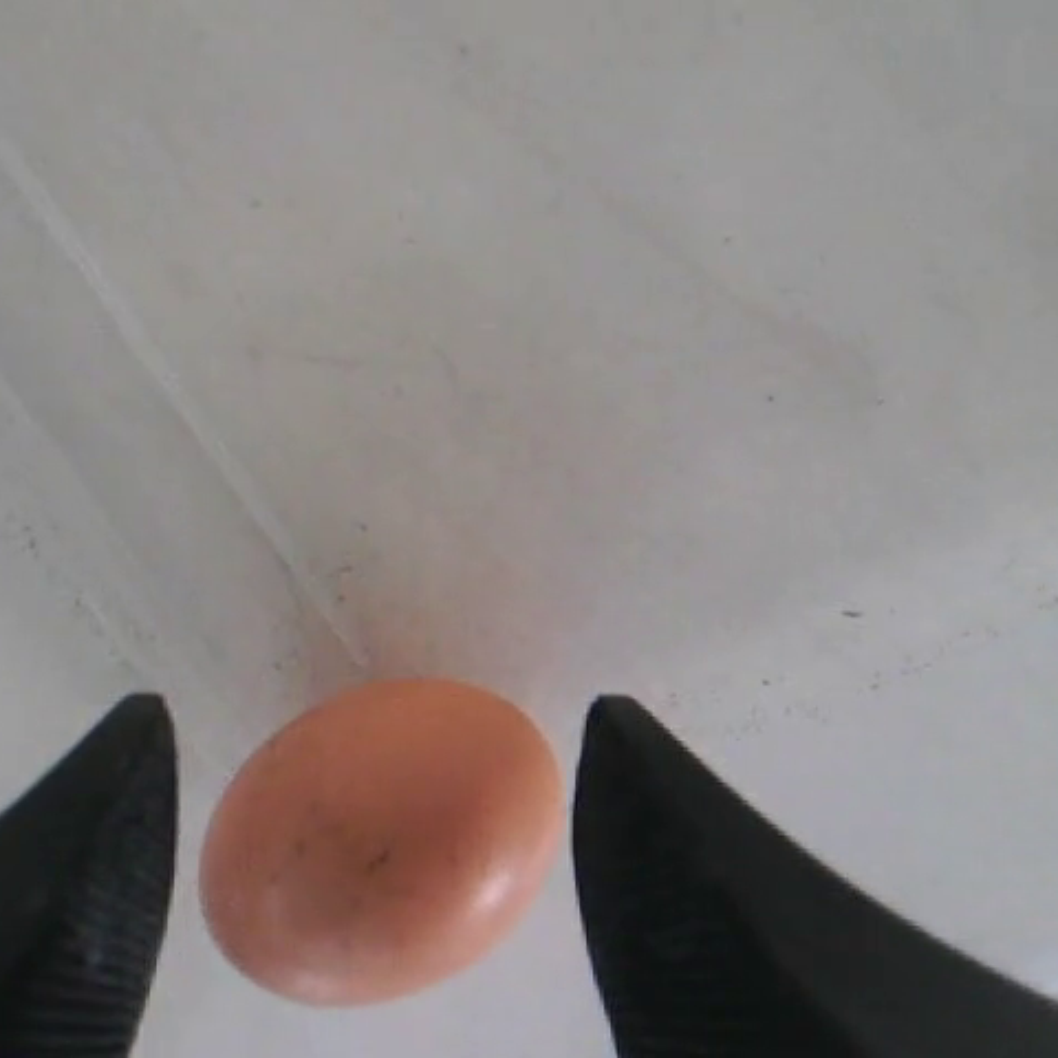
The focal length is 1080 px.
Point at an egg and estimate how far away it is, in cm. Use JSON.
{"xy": [384, 838], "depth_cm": 14.0}
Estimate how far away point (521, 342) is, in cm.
15.4
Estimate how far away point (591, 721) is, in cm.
11.4
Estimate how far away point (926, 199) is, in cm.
14.0
